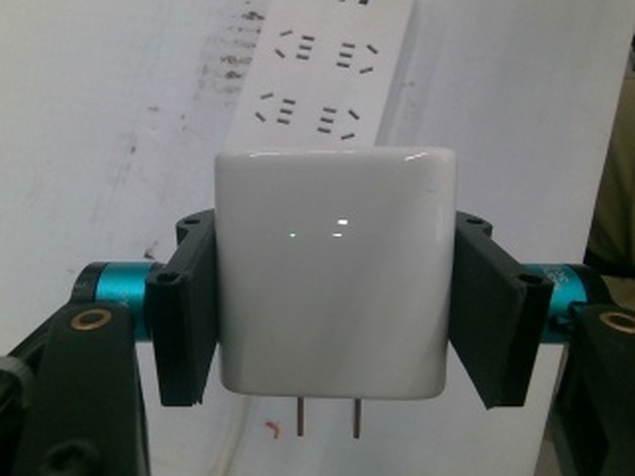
Query: The point at (399, 322) nearer to the lens than the point at (610, 217)?
Result: yes
Query: camera to the white plug adapter near (332, 272) distance pls
Use inches. Roughly is fine. Number only.
Result: 3
